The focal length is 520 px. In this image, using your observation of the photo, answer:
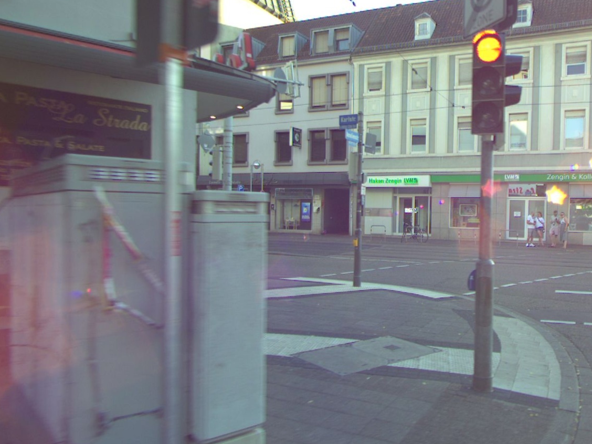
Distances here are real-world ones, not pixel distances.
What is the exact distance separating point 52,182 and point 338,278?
7503 mm

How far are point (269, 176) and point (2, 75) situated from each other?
95.4 ft

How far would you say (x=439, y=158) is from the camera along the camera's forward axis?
1187 inches

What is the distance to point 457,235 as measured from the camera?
29636 millimetres

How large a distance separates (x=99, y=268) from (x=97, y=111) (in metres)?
4.21

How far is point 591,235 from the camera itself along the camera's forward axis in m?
26.1

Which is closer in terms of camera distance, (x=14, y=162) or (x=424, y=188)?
(x=14, y=162)

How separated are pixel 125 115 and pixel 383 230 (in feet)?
88.5

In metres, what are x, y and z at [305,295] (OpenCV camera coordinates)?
(0.20, 1.28, 9.47)

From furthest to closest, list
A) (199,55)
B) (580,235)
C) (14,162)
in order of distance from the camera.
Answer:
(580,235) > (14,162) > (199,55)

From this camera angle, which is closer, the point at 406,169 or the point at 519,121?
the point at 519,121

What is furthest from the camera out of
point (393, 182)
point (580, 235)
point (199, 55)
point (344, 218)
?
point (344, 218)

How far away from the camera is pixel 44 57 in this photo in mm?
3837

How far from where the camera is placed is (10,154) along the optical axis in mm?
5459

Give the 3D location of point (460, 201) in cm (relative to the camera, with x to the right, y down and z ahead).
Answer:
(1015, -122, 3121)

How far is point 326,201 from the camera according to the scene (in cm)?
3473

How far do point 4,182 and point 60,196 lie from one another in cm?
51

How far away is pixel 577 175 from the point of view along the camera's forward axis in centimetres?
2599

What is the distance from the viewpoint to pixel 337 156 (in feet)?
129

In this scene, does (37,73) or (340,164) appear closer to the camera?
(37,73)

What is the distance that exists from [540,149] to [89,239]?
95.5ft

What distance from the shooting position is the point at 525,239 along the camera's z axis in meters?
27.7

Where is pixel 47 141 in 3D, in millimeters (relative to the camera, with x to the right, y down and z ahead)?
(-2498, -786, 5535)
